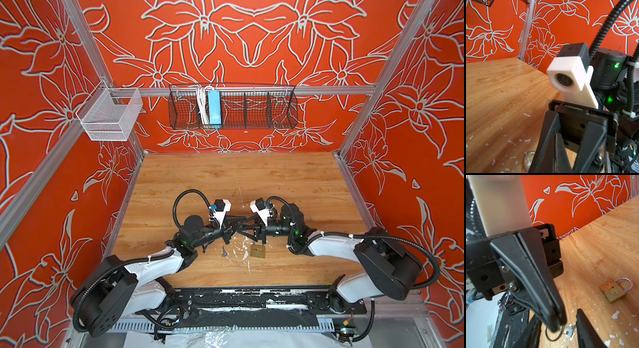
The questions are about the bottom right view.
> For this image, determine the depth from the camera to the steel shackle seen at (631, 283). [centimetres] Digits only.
22.8
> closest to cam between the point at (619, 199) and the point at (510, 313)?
point at (510, 313)
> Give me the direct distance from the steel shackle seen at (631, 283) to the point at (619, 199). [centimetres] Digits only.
59.7
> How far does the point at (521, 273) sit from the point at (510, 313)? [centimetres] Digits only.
37.3
